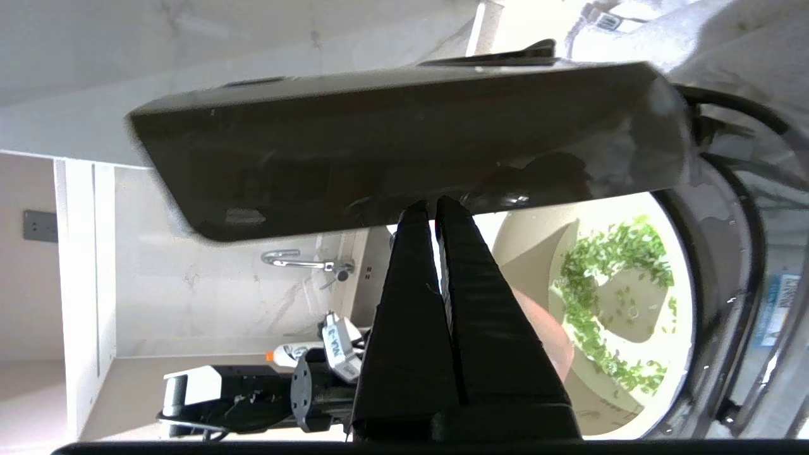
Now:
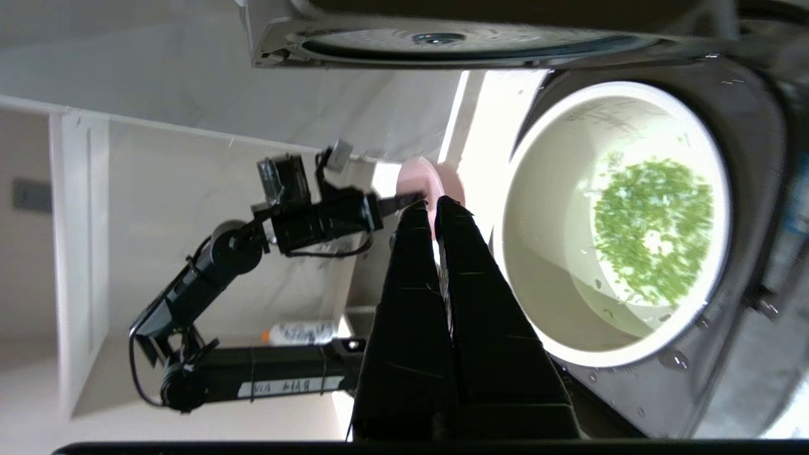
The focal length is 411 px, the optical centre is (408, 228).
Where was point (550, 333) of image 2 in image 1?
hidden
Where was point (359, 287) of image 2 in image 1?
[362, 304]
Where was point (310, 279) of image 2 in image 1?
[314, 298]
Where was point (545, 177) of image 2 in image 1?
[527, 239]
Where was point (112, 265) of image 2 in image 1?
[118, 289]
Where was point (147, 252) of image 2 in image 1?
[152, 276]
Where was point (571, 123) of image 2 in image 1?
hidden
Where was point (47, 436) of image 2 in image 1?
out of view
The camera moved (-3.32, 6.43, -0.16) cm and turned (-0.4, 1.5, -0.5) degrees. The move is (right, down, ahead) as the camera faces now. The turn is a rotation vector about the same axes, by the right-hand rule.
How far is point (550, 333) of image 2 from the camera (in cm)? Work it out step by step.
Same point in image 1: hidden, so can't triangulate
Estimated depth ~ 37.4 cm
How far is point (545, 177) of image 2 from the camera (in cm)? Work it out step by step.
Same point in image 1: (527, 239)
Lens distortion: small
Without the rotation = (527, 239) rotated by (0.4, -1.5, 0.5) degrees = (515, 237)
Disparity in y = 237 - 177 = 60 px
Pixels from centre = 237 - 228 = 9 px
Depth = (focal length * move down - pixels from centre * move ahead) / disparity = (411 * 6.43 - 9 * (-0.16)) / 60 = (2642.73 - (-1.44)) / 60 = 2644.17 / 60 = 44.1 cm
